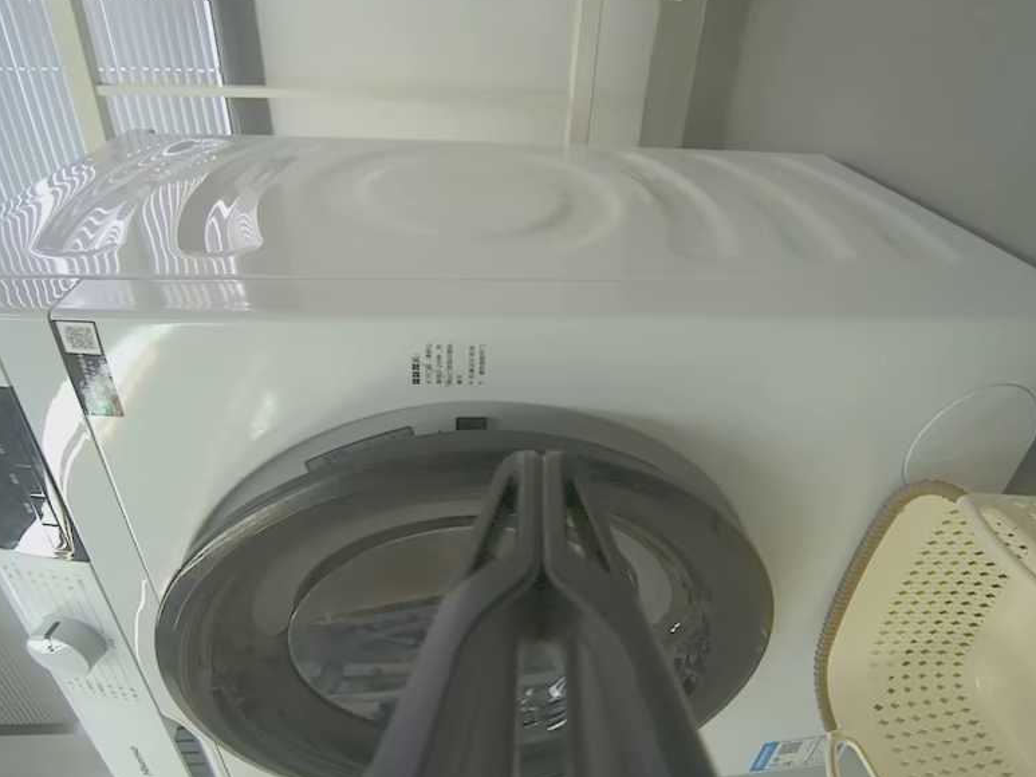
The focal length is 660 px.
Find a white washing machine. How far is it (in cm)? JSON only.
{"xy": [229, 357], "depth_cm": 41.1}
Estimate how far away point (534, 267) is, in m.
0.47
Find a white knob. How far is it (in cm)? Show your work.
Location: (69, 645)
Edge pixels: (35, 631), (95, 661)
Apparent size = sqrt((95 - 35)**2 + (661 - 631)**2) = 67 px
True size ~ 5.7 cm
Depth = focal length * true size / apparent size = 660 * 5.7 / 67 = 56.1 cm
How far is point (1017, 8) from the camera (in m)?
0.56
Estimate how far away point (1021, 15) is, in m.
0.55
